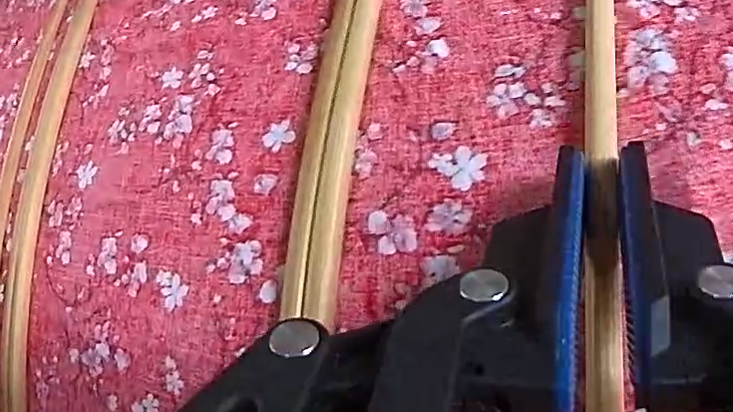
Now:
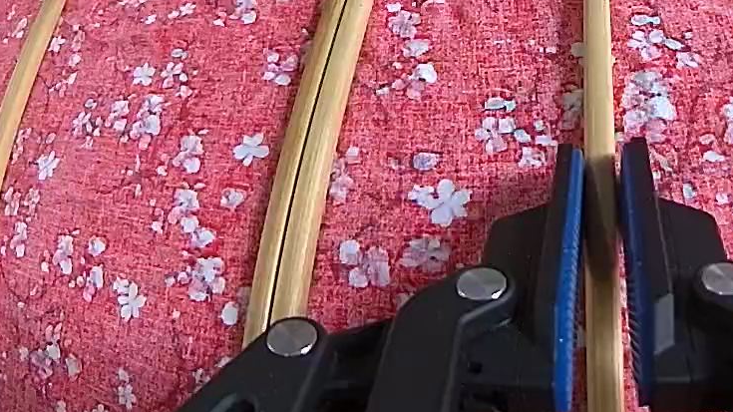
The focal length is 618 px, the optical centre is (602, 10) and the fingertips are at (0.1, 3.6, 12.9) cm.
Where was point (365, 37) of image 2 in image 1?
[379, 21]
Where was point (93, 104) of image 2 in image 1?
[126, 111]
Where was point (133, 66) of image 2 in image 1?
[161, 71]
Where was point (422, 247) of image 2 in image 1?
[445, 211]
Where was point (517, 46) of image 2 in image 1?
[522, 15]
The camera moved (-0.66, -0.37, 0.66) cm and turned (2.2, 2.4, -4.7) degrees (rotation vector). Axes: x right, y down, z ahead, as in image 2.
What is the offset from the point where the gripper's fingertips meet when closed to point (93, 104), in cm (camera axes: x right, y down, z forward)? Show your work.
Same point in image 1: (126, 111)
Lens distortion: too large to triangulate
Estimated depth ~ 15.4 cm
Right of the camera ~ -17.3 cm
Down from the camera ~ 3.2 cm
From the fingertips = (right, down, depth) - fingertips = (-17.3, 3.2, 15.4) - (0.1, 3.6, 12.9) = (-17.4, -0.4, 2.5) cm
Between the fingers? no
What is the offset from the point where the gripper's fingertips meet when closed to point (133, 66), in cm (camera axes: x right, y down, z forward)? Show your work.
Same point in image 1: (161, 71)
Lens distortion: too large to triangulate
Estimated depth ~ 16.3 cm
Right of the camera ~ -15.8 cm
Down from the camera ~ 1.9 cm
From the fingertips = (right, down, depth) - fingertips = (-15.8, 1.9, 16.3) - (0.1, 3.6, 12.9) = (-15.9, -1.7, 3.4) cm
Between the fingers? no
